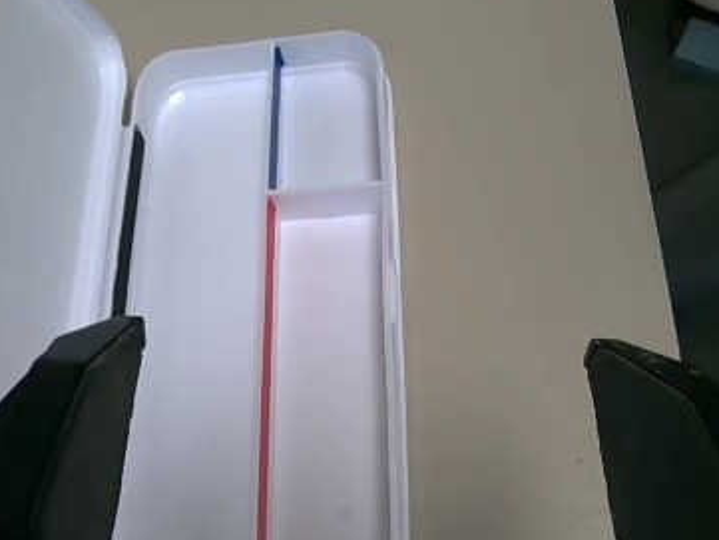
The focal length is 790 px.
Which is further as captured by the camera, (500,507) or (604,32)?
(604,32)

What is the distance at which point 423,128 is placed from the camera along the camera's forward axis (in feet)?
0.87

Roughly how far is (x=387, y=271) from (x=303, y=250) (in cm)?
2.9

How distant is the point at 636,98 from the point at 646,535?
3.816 ft

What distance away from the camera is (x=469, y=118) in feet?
0.86

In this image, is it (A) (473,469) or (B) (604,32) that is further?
(B) (604,32)

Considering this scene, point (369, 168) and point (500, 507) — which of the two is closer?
point (500, 507)

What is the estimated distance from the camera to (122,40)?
0.993 ft

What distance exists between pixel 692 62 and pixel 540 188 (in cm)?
102.0

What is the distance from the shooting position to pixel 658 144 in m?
1.13

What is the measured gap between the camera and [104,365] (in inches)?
4.06

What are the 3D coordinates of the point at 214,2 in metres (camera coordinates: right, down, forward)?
(-0.056, -0.101, 0.304)

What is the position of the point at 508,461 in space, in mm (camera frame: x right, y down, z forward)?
(40, 52, 211)

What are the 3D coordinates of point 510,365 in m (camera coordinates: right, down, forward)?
(0.042, 0.027, 0.224)

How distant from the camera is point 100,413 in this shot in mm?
100

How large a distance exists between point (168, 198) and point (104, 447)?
168 millimetres

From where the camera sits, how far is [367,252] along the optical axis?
0.24 meters

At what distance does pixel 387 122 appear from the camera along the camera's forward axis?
0.26 metres

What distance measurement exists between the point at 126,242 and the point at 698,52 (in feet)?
3.56

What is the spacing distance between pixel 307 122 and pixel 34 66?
87 millimetres

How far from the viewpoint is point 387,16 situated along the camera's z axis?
11.33 inches
